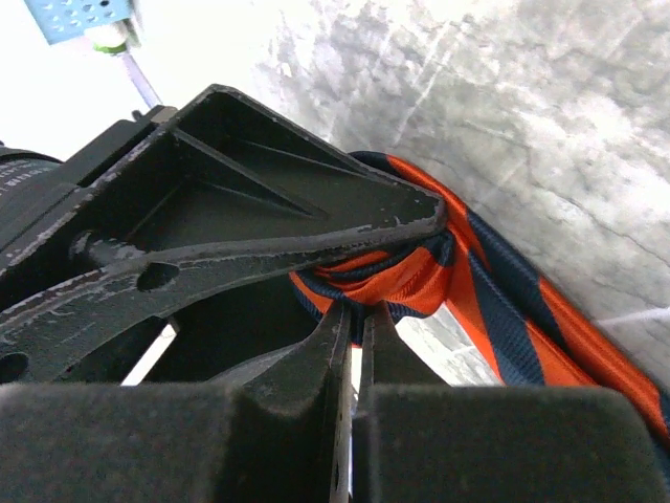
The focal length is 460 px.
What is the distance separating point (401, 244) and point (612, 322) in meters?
0.058

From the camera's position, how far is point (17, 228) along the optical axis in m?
0.113

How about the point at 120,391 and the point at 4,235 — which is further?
the point at 4,235

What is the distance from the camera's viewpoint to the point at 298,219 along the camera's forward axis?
130 millimetres

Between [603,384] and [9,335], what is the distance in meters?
0.131

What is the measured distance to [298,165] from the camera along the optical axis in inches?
5.66

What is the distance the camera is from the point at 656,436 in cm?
9.5

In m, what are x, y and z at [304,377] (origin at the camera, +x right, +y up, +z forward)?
(-0.005, -0.023, 0.083)

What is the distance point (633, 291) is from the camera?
91 millimetres

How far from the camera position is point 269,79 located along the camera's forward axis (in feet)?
0.735

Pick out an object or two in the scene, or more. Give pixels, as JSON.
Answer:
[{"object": "tie", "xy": [557, 335]}]

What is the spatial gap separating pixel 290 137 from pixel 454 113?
5.2 cm

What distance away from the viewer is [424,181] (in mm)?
139

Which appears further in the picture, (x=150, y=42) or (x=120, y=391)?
(x=150, y=42)

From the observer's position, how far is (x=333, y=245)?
0.406 ft

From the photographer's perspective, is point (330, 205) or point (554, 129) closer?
point (554, 129)

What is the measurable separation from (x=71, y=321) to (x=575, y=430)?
10.6 centimetres

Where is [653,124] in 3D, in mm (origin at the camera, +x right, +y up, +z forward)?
(55, 22, 72)
